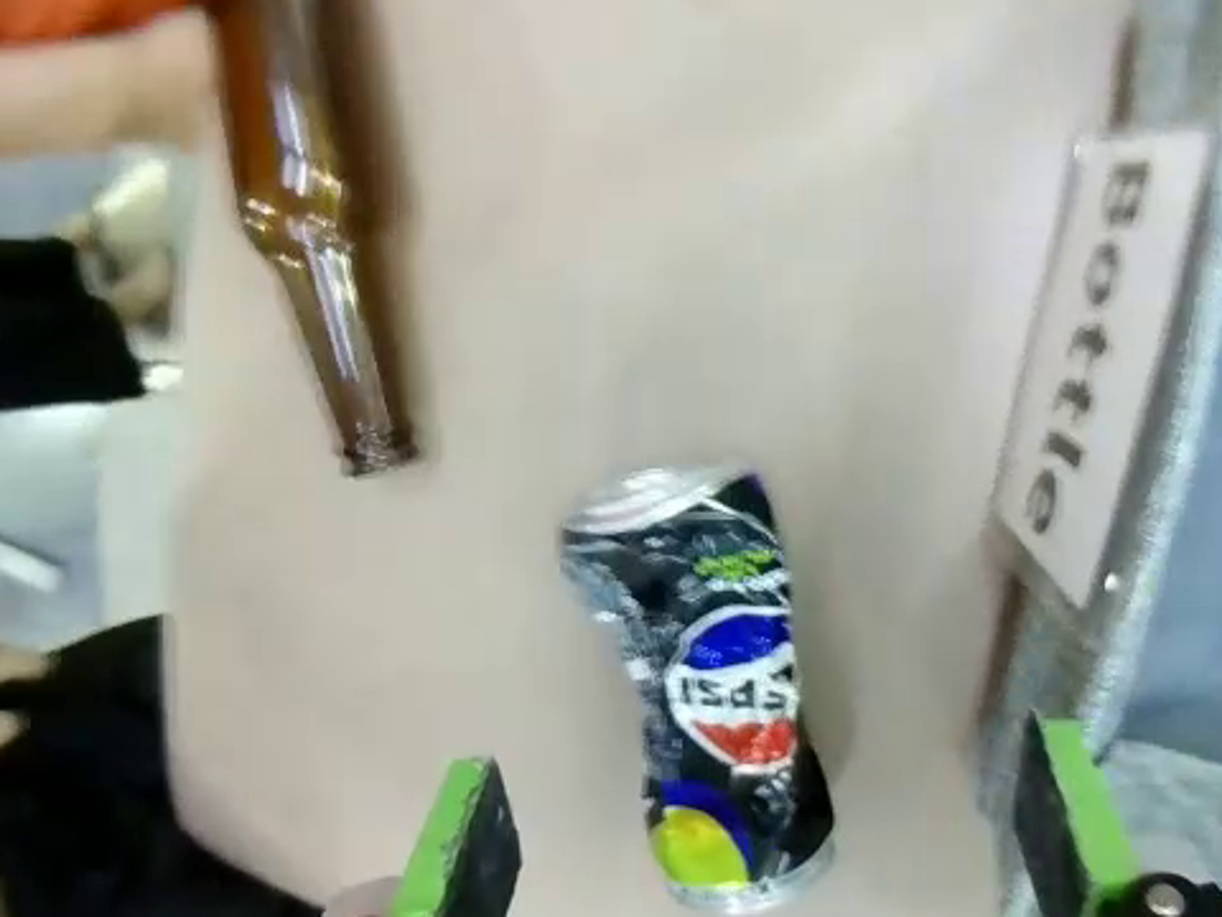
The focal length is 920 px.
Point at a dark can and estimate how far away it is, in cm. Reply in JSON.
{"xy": [709, 673], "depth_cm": 24.9}
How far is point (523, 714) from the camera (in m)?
0.32
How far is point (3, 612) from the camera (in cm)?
188.1
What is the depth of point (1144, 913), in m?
0.08
